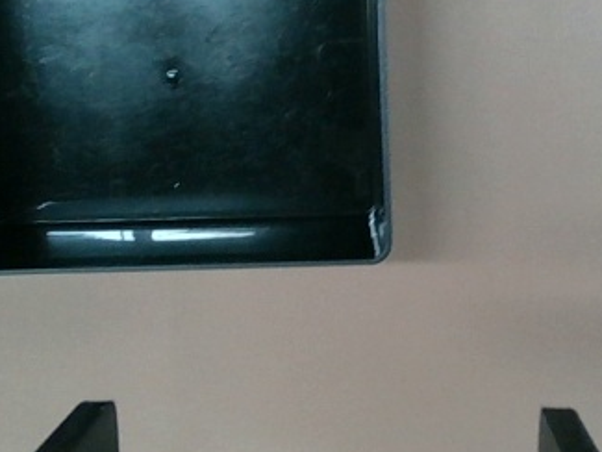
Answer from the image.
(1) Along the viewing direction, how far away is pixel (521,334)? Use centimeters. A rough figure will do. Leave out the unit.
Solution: 56
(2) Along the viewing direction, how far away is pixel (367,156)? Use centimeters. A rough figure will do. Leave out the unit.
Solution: 54
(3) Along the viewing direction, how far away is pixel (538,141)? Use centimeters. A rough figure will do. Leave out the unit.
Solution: 52
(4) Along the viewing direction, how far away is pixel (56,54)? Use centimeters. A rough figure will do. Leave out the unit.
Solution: 55
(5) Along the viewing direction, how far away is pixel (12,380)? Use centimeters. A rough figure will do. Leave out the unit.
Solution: 62
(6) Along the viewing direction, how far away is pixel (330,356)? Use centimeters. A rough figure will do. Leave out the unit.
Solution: 59
